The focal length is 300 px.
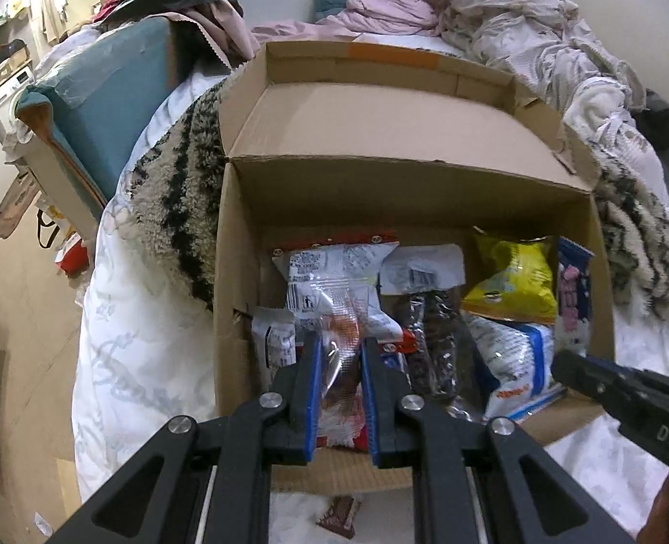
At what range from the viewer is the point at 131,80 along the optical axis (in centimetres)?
35.1

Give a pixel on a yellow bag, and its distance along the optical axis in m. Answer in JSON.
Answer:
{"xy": [513, 277], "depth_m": 0.194}

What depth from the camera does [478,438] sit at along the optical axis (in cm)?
6.5

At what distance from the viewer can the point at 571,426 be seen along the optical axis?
0.140 metres

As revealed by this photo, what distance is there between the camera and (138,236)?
1.024ft

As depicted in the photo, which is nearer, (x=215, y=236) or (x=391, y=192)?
(x=391, y=192)

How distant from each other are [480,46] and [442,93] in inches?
29.46

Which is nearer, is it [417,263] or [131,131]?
[417,263]

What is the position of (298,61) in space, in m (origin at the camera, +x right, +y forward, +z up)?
(-0.038, 0.249, 0.216)

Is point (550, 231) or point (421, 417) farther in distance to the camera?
point (550, 231)

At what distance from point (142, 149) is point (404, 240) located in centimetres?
45.0

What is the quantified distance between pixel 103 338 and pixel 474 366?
13.83 inches

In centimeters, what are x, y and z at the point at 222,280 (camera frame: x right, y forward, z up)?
(-5.7, 14.5, -0.5)

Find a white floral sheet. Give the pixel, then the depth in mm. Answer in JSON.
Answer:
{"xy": [110, 347], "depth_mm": 231}

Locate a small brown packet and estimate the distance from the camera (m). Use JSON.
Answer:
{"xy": [339, 518], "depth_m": 0.168}

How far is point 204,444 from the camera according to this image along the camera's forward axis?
2.60 inches

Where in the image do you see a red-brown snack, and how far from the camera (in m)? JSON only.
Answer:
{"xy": [339, 332], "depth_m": 0.123}

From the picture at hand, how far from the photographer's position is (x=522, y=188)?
7.09 inches

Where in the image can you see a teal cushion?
(96, 100)

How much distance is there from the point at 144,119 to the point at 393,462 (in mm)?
637

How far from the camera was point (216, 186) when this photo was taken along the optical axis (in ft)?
0.722

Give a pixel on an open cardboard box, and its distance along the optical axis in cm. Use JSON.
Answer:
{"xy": [399, 192], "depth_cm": 19.8}

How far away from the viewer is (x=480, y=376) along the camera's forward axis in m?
0.198
